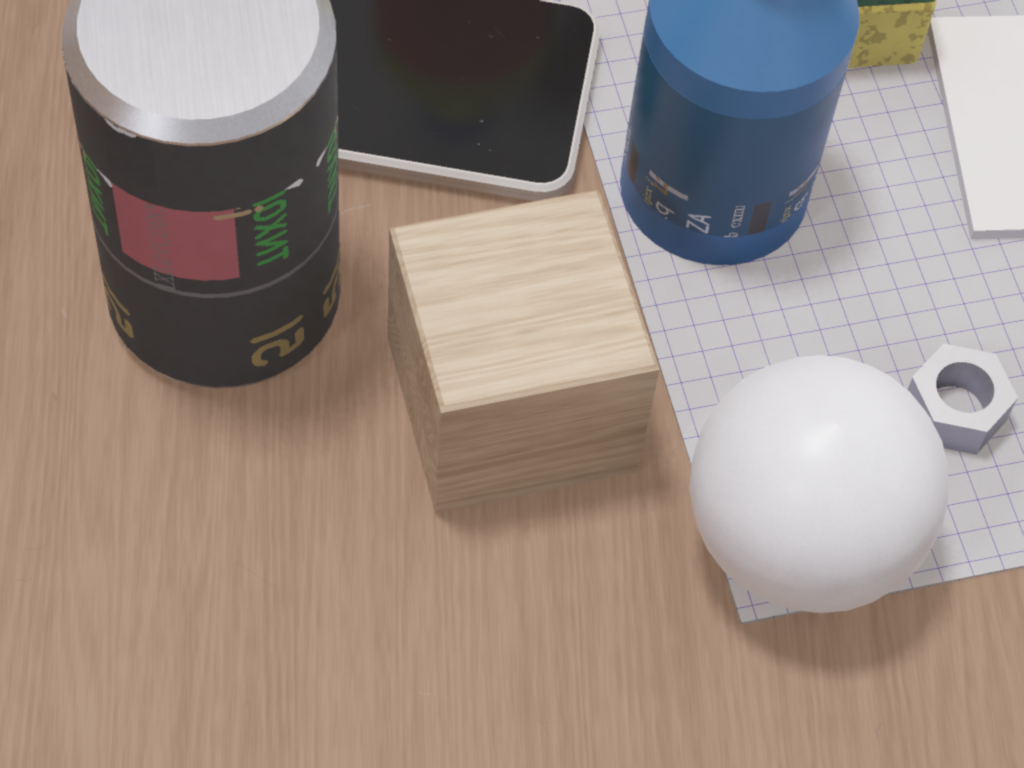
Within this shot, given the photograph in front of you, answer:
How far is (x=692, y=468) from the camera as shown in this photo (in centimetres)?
60.0

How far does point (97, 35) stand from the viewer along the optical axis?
552mm

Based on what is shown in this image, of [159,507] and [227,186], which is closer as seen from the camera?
[227,186]

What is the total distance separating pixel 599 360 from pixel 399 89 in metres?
0.141

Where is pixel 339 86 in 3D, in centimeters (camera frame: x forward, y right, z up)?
(68.9, -5.1, 8.9)

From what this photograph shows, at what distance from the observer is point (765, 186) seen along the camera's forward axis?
25.26 inches

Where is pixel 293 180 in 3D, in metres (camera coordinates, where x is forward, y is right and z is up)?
(0.571, -0.054, 0.050)

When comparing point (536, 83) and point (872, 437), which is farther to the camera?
point (536, 83)

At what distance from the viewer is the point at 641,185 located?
0.663 metres

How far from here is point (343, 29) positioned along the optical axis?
2.297ft

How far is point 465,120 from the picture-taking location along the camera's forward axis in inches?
26.98

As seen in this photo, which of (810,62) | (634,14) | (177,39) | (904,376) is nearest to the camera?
(177,39)

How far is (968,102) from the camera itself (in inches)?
27.70

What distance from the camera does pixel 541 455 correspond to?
0.614m

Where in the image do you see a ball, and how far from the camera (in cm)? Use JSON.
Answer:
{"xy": [819, 484], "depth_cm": 56.7}

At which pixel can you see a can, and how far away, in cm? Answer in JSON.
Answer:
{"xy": [211, 178], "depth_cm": 55.5}

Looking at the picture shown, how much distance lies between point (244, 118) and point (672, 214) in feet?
0.524

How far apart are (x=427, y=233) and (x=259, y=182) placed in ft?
0.196

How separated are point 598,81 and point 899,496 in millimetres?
193
